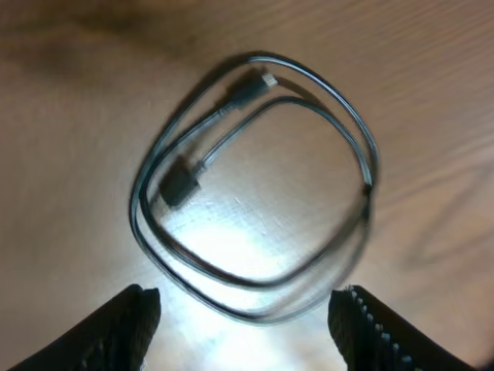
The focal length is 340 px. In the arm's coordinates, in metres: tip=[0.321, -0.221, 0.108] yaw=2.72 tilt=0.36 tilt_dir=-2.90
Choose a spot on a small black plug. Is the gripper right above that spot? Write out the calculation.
Small black plug: at (178, 184)
Where the gripper would land: (190, 198)
Error right in the image ~ -0.006 m
Error up in the image ~ 0.009 m
Image right, in the arm's axes = (cos(yaw), sin(yaw)) = (cos(2.72), sin(2.72)) = (-0.912, 0.409)
Image up, in the arm's axes = (-sin(yaw), cos(yaw)) = (-0.409, -0.912)
Move = error right * image right + error up * image up = -0.006 * (-0.912, 0.409) + 0.009 * (-0.409, -0.912) = (0.002, -0.011) m
Goal = tip + move = (0.321, -0.221) + (0.002, -0.011) = (0.323, -0.232) m
Distance to move = sqrt(0.002**2 + (-0.011)**2) = 0.011 m
Lined up (within 0.02 m)? 0.011 < 0.02, so yes
